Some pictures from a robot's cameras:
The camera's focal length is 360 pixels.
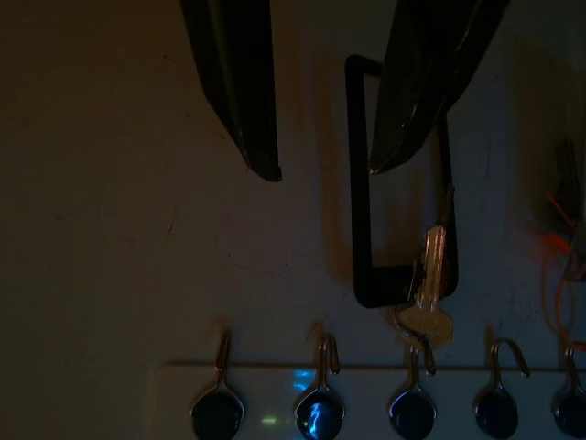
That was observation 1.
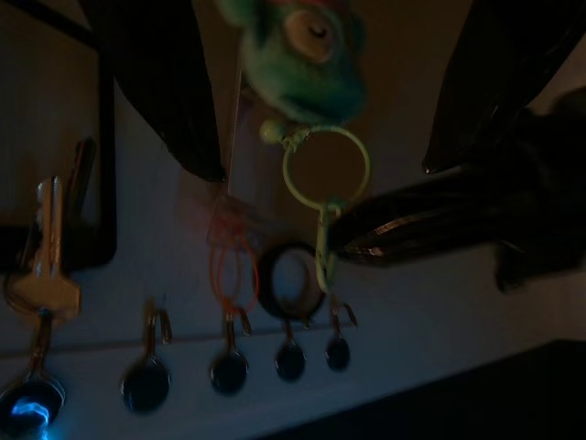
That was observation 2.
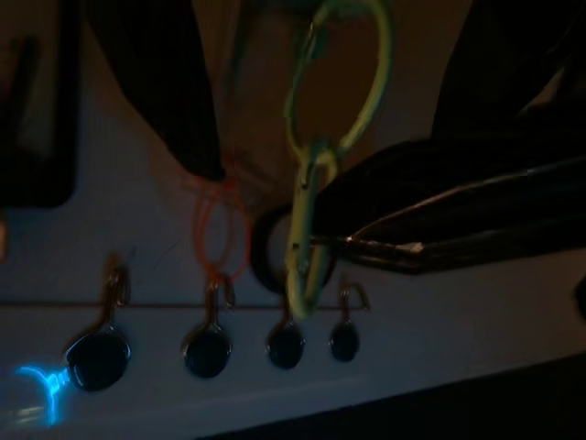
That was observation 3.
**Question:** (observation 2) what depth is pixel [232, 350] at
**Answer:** roughly 17.6 cm

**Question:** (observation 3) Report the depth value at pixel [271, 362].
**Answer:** roughly 16.8 cm

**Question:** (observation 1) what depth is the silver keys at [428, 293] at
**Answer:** roughly 15.3 cm

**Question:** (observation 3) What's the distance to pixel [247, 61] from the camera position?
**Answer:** roughly 15.3 cm

